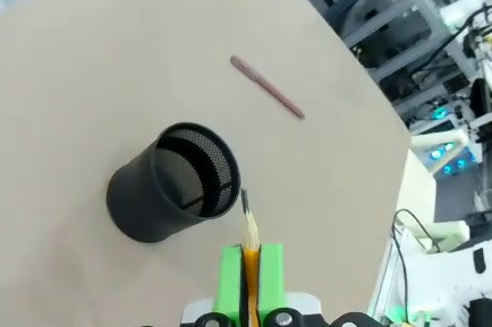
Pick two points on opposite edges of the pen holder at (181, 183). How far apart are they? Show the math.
Real span ≈ 12.4 cm
Opposite edges: (123, 232), (226, 145)
Apparent span = sqrt((226 - 123)^2 + (232 - 145)^2) = 135 px
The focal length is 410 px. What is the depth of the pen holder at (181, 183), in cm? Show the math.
Depth = focal length * real span / apparent span = 410 * 12.4 / 135 = 37.7 cm
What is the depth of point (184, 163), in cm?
36.3
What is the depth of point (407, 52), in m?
2.272
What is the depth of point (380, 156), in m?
0.710
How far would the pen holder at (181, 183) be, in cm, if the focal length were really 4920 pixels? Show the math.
Depth = focal length * real span / apparent span = 4920 * 12.4 / 135 = 451.9 cm
